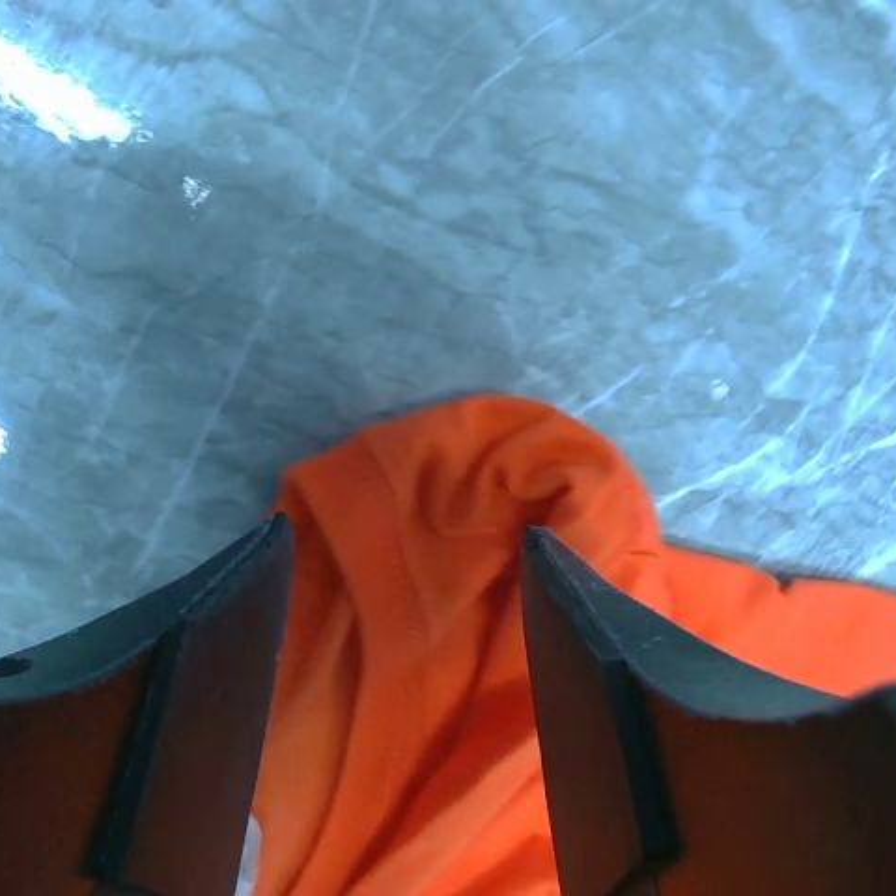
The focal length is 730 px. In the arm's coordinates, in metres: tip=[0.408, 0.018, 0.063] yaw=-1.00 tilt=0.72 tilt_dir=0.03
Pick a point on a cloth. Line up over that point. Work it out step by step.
Cloth: at (402, 788)
Spot straight below the gripper: (348, 484)
Gap right in the picture ~ 0.012 m
Gap up in the picture ~ -0.092 m
Picture right, in the arm's axes = (cos(yaw), sin(yaw)) = (cos(-1.00), sin(-1.00)) = (0.540, -0.841)
Picture up, in the arm's axes = (-sin(yaw), cos(yaw)) = (0.841, 0.540)
Move = gap right * picture right + gap up * picture up = 0.012 * (0.540, -0.841) + (-0.092) * (0.841, 0.540) = (-0.071, -0.060) m
New position = tip + move = (0.408, 0.018) + (-0.071, -0.060) = (0.337, -0.042) m
Distance to move = sqrt((-0.071)**2 + (-0.060)**2) = 0.093 m
Lined up to begin with (within 0.02 m)? 0.093 >= 0.02, so no
